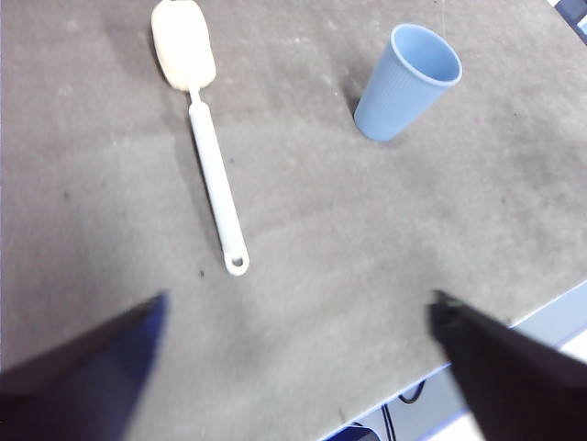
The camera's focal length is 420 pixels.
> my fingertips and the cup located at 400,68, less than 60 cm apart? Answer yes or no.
Yes.
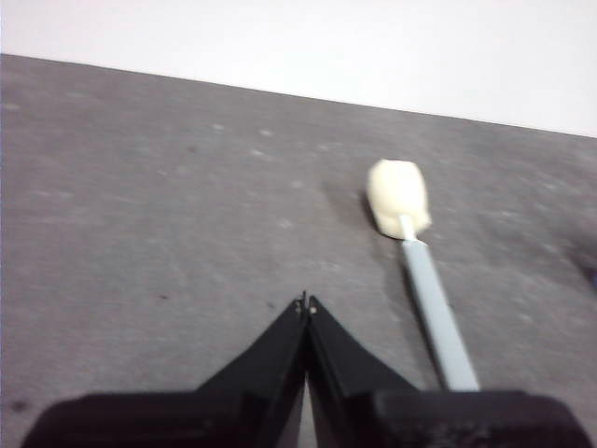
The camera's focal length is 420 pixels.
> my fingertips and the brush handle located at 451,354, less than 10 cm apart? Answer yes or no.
No.
